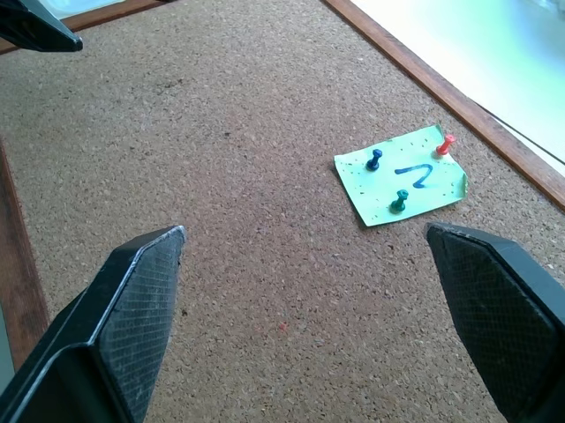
distant one of the point at (332, 74), the point at (280, 315) ... The point at (332, 74)
the point at (280, 315) to the point at (181, 100) straight line ... 16.3 centimetres
more remote of the point at (297, 243) and the point at (184, 134) ... The point at (184, 134)
spatial distance the point at (332, 74) to the point at (328, 185) ... 9.8 centimetres
the point at (328, 185) camera depth ... 20.5 centimetres
true distance the point at (352, 50) to the point at (184, 134) ... 14.4 centimetres
the point at (181, 100) z-depth ... 24.2 centimetres
